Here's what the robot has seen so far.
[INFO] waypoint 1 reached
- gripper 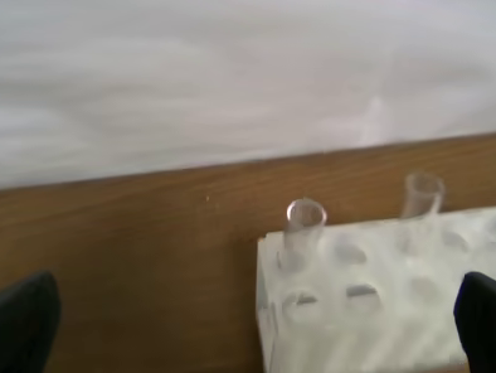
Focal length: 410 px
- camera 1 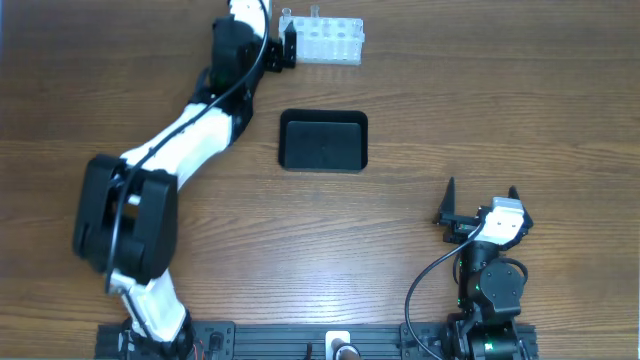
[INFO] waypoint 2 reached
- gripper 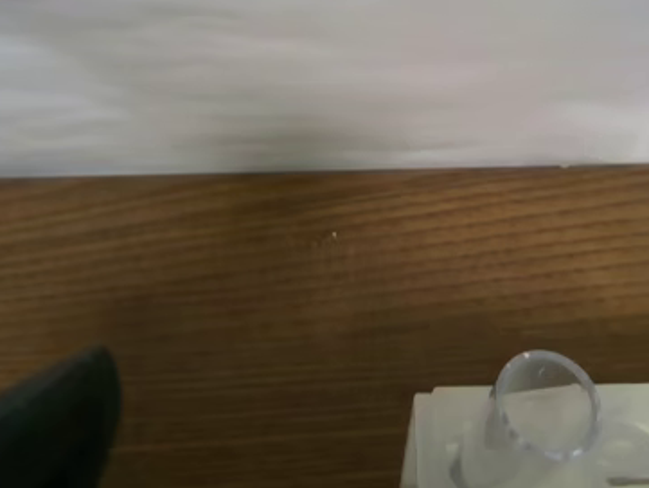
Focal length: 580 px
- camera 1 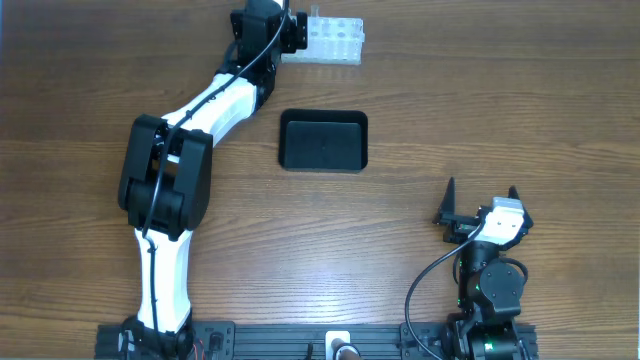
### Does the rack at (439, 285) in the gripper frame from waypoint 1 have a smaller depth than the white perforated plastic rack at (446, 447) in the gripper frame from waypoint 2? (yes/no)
no

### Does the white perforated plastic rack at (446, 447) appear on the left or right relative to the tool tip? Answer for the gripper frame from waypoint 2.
right

